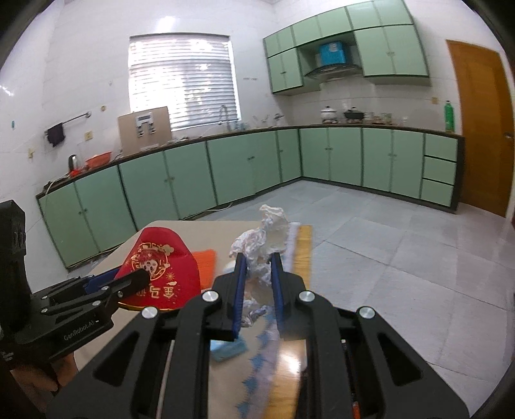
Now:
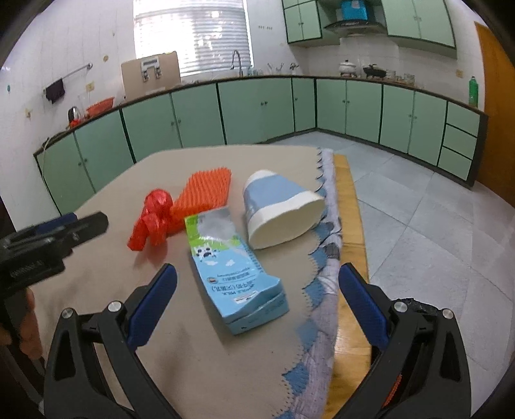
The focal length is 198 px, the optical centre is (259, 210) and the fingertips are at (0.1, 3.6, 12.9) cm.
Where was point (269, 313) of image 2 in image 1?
[235, 349]
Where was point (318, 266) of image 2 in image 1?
[267, 323]
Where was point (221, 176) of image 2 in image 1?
[208, 258]
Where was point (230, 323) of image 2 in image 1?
[214, 353]
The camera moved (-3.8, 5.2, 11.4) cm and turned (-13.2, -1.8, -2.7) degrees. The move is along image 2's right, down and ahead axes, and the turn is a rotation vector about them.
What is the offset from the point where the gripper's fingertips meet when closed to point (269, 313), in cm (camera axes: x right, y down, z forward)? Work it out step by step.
In image 1: (235, 349)
Lens distortion: too large to triangulate
Depth ≈ 12.7 cm
Right of the camera ≈ 0.8 cm
Down from the camera ≈ 7.3 cm
Offset = (right, down, depth) − fingertips = (0.8, 7.3, 12.7) − (0.1, 3.6, 12.9) = (0.7, 3.7, -0.2) cm
If I closed now, would that point be between the fingertips? no
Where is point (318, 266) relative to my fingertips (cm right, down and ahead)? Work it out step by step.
In image 1: (267, 323)
Lens distortion: large, but it has little effect on this depth
Corrected for the turn = (267, 323) rotated by (13.2, 1.8, 2.7) degrees = (268, 269)
Shift in x = 268 − 318 = -50 px
Pixels from centre = 268 − 259 = 9 px
Depth = (focal length × move right − pixels from centre × move ahead) ÷ shift = (198 × (-3.8) − 9 × 11.4) ÷ (-50) = (-752.4 − 102.6) ÷ (-50) = -855 ÷ (-50) = 17.1 cm
Right of the camera ≈ 5.4 cm
Down from the camera ≈ 5.1 cm
Offset = (right, down, depth) − fingertips = (5.4, 5.1, 17.1) − (0.1, 3.6, 12.9) = (5.3, 1.5, 4.2) cm
If I closed now, would that point be between the fingertips? no
